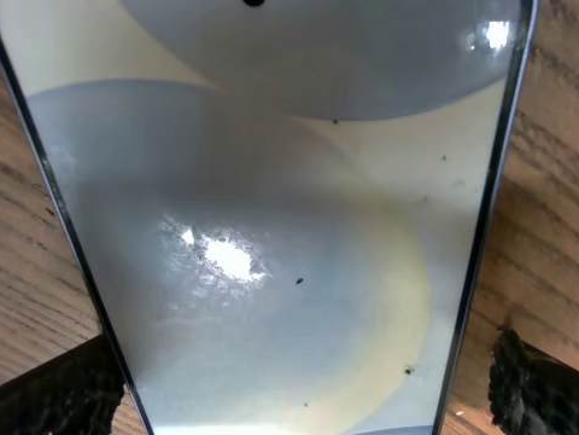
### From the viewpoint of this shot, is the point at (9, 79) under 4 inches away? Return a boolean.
True

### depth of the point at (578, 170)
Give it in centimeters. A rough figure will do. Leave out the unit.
7

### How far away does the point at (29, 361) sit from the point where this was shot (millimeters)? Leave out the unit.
104

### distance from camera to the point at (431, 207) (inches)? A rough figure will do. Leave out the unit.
3

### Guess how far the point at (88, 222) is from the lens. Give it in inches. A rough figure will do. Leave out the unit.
3

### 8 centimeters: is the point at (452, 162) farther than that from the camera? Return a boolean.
False

